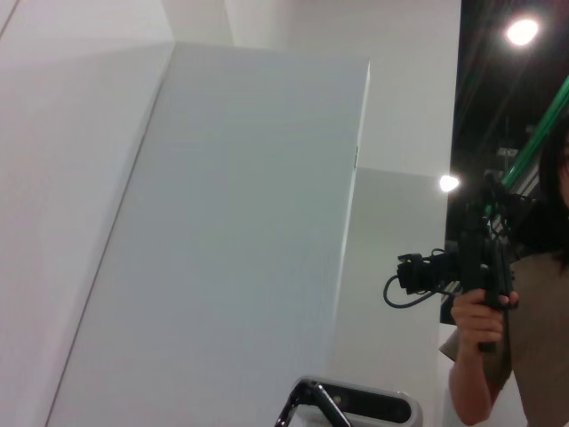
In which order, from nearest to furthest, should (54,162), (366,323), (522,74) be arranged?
(54,162)
(366,323)
(522,74)

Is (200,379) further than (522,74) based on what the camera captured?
No

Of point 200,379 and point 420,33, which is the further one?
point 420,33

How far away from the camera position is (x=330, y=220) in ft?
2.831

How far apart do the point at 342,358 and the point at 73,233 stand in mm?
1168

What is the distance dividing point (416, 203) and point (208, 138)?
1.168 m

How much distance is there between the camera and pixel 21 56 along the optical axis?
0.607 metres

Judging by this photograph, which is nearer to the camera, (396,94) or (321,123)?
(321,123)

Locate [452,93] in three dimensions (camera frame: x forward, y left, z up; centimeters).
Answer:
(209.7, -67.0, 47.0)

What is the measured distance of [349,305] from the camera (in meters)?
1.803

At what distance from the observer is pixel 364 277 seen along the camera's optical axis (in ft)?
6.029

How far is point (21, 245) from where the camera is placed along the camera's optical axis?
65.2 centimetres

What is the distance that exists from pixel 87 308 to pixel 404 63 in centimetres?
173.1

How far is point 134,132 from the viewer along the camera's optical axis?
916mm

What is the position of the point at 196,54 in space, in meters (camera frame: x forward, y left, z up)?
(1.023, 0.155, 0.303)

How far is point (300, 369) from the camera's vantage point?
2.536ft

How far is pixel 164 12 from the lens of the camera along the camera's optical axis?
994 millimetres

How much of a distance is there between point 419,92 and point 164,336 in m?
1.627

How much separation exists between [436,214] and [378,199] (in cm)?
20.9

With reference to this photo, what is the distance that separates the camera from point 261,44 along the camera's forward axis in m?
1.810

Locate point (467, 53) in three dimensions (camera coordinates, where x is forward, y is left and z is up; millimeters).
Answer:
(3910, -1349, 1161)

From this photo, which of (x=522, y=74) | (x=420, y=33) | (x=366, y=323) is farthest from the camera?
(x=522, y=74)

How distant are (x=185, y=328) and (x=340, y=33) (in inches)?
69.40
